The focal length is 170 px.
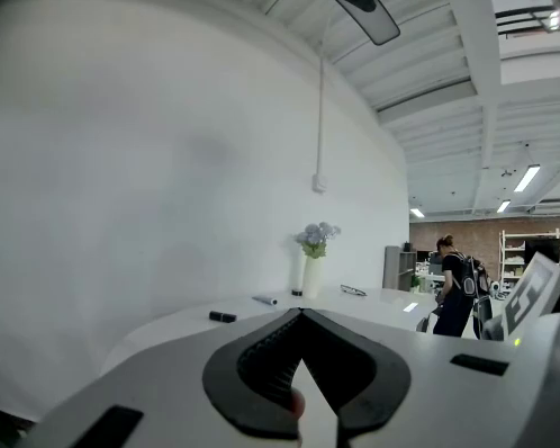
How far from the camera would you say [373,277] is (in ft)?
4.293

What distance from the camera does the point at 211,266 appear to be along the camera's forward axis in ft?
1.978

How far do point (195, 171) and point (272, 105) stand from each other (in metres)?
0.540

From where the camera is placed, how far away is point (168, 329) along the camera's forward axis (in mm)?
328

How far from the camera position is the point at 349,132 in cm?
118.7

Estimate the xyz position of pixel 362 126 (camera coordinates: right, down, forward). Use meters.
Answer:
(0.753, -0.921, 1.341)

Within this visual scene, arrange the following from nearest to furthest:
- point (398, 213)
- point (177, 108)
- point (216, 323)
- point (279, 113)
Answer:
1. point (216, 323)
2. point (177, 108)
3. point (279, 113)
4. point (398, 213)

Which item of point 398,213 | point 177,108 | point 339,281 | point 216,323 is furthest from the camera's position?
point 398,213

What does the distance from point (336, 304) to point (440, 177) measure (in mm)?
3876

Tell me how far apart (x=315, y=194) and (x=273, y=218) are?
312 mm

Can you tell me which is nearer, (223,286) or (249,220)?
(223,286)

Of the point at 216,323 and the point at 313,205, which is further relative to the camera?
the point at 313,205

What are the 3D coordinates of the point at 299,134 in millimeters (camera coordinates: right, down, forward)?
(102, -503, 881)

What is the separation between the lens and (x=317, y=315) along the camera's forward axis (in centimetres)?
9.5

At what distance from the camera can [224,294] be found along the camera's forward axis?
0.619 metres

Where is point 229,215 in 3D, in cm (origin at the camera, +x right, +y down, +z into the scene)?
(-19.5, -3.3, 65.3)

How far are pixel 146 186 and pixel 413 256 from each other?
2.549m

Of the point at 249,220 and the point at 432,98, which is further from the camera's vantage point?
the point at 432,98

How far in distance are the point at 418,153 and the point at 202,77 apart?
3.029 meters

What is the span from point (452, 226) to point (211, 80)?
243.82 inches

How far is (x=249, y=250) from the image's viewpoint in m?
0.692

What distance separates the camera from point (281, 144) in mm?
809

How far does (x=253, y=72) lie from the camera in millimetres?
721
